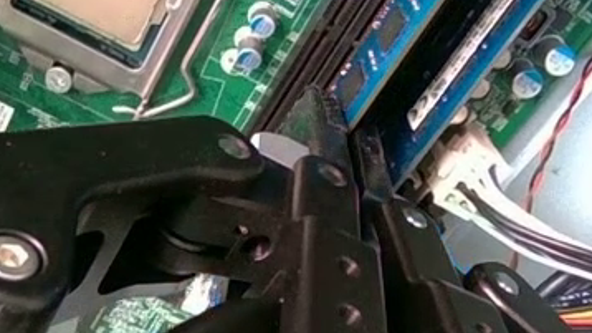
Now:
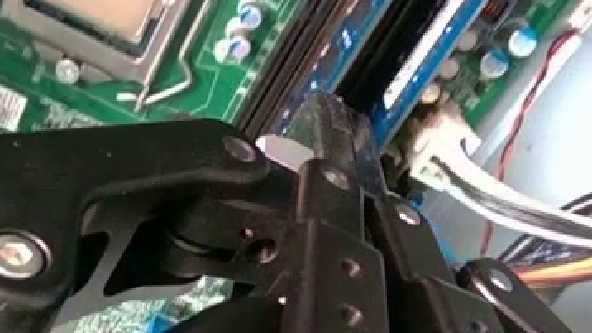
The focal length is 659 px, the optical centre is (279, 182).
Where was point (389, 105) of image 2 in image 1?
[414, 126]
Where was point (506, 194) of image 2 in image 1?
[536, 226]
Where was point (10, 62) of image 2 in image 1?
out of view
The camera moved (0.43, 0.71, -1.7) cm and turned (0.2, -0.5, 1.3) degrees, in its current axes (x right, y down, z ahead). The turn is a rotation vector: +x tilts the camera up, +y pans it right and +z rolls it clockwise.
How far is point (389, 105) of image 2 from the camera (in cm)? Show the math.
In image 1: (414, 126)
Lens distortion: small
With the camera's turn undone = (414, 126) rotated by (-0.2, 0.5, -1.3) degrees = (419, 125)
Shift in x = 419 − 389 = 30 px
Pixels from centre = 419 − 279 = 140 px
Depth = (focal length × move right − pixels from centre × move ahead) ÷ shift = (659 × 0.43 − 140 × (-1.7)) ÷ 30 = (283.37 − (-238)) ÷ 30 = 521.37 ÷ 30 = 17.4 cm
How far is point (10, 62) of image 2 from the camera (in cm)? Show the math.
In image 1: out of view, so can't triangulate
Depth ≈ 19.3 cm
